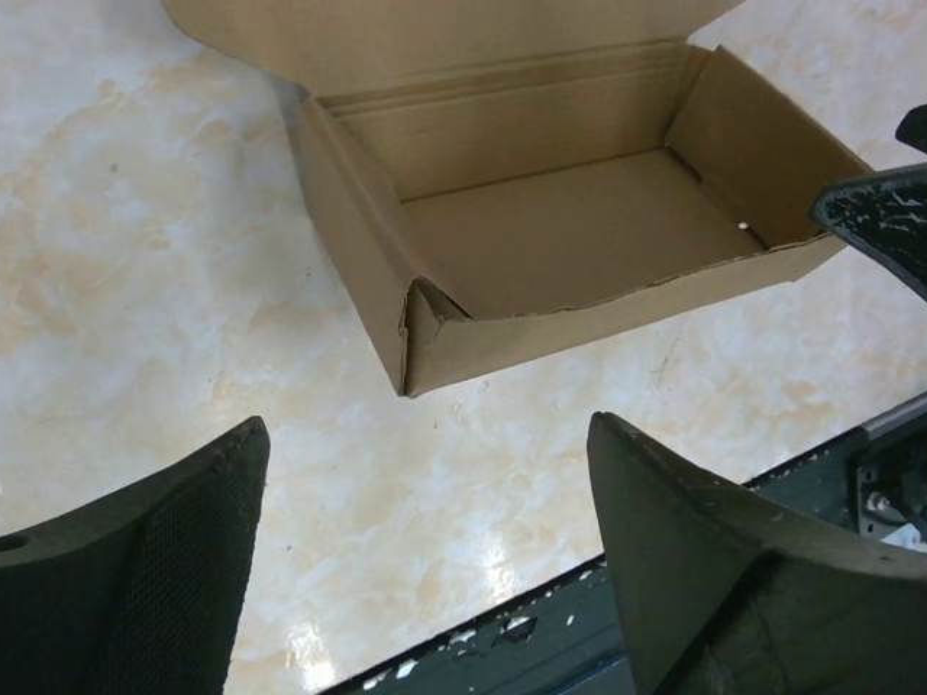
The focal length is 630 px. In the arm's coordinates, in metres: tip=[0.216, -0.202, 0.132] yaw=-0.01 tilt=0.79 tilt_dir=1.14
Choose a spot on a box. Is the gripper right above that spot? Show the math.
Box: pixel (564, 173)
Where the gripper would land: (321, 349)
Gap right in the picture ≈ 0.109 m
Gap up in the picture ≈ 0.074 m
Picture right, in the arm's axes = (cos(yaw), sin(yaw)) = (cos(-0.01), sin(-0.01)) = (1.000, -0.010)
Picture up, in the arm's axes = (-sin(yaw), cos(yaw)) = (0.010, 1.000)
Move = gap right × picture right + gap up × picture up = 0.109 × (1.000, -0.010) + 0.074 × (0.010, 1.000) = (0.110, 0.073) m
New position = tip + move = (0.216, -0.202) + (0.110, 0.073) = (0.326, -0.129) m
Distance to move = √(0.110² + 0.073²) = 0.132 m
Lined up (within 0.02 m)? 0.132 ≥ 0.02, so no
